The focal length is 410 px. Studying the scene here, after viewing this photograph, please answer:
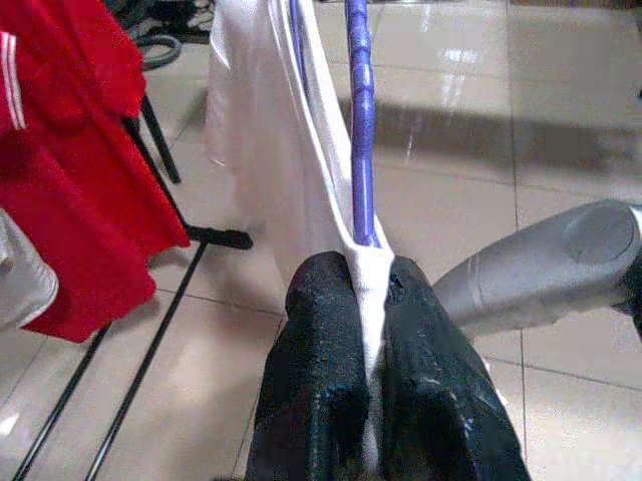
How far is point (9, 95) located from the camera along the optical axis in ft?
1.47

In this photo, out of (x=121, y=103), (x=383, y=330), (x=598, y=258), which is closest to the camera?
(x=383, y=330)

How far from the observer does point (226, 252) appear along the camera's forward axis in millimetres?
1099

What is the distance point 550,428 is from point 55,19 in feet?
3.62

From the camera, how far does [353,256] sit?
76 millimetres

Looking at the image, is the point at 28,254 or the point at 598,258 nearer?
the point at 598,258

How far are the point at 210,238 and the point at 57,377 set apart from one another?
0.47 m

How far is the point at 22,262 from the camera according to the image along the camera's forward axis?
1.773 feet

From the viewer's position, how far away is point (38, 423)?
878 millimetres

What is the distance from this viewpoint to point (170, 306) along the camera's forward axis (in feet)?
3.31

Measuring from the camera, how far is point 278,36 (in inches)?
5.22

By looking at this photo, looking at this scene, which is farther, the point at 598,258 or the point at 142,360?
the point at 142,360

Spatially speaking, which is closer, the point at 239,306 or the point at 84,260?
the point at 84,260

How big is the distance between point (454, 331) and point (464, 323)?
16.34 inches

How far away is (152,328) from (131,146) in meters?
0.47

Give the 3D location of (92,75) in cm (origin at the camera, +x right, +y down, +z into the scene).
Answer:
(-33.1, -24.0, 57.7)

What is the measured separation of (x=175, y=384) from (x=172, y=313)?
175 millimetres

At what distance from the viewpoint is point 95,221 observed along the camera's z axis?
25.04 inches

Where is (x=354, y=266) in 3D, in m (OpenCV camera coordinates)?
(0.006, 0.004, 0.076)

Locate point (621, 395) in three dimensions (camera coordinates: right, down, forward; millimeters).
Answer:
(635, 325, 863)

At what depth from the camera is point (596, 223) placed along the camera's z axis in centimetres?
34.2

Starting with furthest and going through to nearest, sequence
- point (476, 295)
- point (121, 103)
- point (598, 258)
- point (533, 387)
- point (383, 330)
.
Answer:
point (533, 387)
point (121, 103)
point (476, 295)
point (598, 258)
point (383, 330)

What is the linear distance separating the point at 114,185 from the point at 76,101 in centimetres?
17.3
